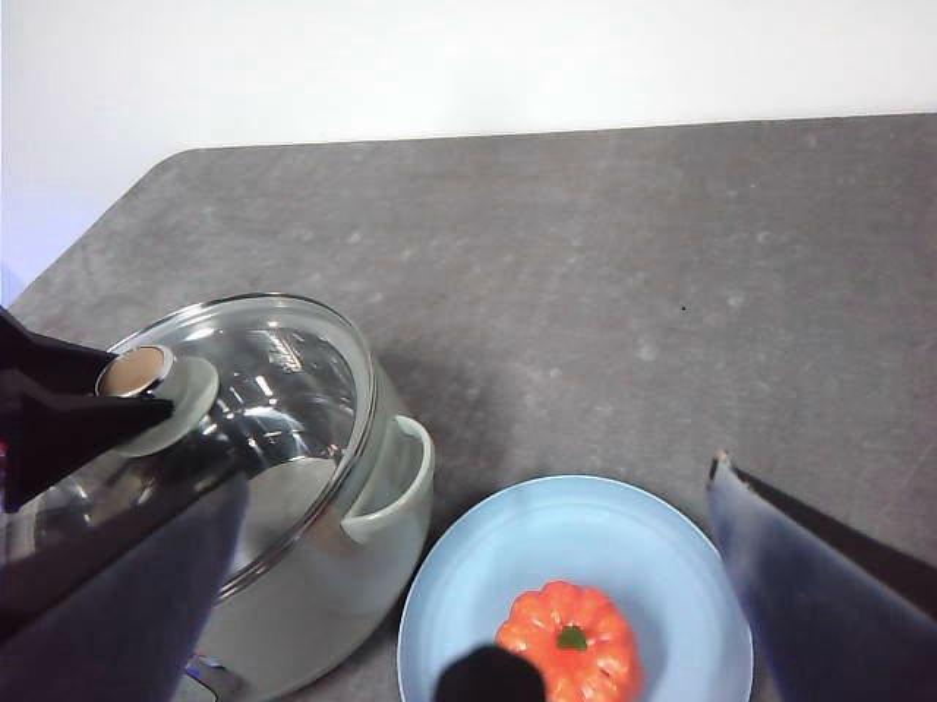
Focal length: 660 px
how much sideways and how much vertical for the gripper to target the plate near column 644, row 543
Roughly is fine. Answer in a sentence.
The sideways and vertical offset from the gripper's axis to the plate near column 644, row 543 is 0.10 meters to the right and 0.19 meters down.
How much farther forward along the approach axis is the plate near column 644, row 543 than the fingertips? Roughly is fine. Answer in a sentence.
The forward distance from the fingertips along the gripper's axis to the plate near column 644, row 543 is 0.23 meters.
